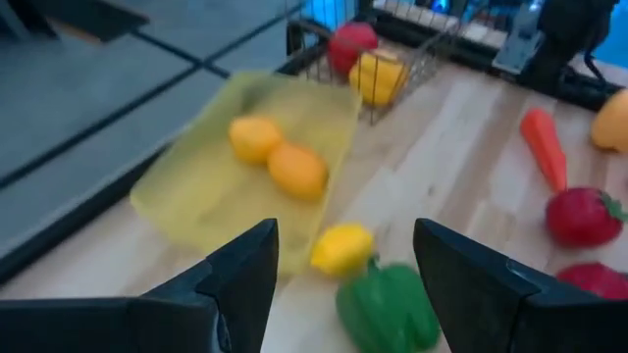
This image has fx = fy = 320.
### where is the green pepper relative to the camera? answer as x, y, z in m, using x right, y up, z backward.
0.055, -0.105, -0.247

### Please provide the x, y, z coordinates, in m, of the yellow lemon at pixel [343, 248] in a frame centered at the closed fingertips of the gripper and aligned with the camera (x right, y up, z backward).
0.016, -0.048, -0.200

